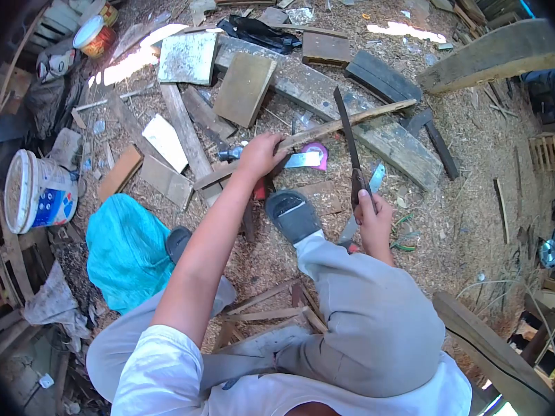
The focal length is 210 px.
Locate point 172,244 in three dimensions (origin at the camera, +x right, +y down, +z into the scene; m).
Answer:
(-0.352, 0.119, 0.642)

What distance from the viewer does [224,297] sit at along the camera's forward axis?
548 mm

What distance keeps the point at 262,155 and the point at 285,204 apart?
6.92 inches

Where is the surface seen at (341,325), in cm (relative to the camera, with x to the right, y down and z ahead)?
(7.0, 13.1, 20.4)

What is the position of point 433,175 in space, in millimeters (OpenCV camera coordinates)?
(519, -113, 570)

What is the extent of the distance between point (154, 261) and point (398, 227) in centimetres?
79.9

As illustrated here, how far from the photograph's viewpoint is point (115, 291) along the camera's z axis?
45.9cm

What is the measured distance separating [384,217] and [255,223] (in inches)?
15.10

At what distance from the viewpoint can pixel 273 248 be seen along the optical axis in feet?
2.13

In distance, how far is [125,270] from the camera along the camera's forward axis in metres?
0.51

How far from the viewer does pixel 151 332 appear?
20.1cm

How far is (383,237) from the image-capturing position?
370mm

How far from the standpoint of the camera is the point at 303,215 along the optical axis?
58.7cm

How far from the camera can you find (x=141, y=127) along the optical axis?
609mm

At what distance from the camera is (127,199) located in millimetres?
563
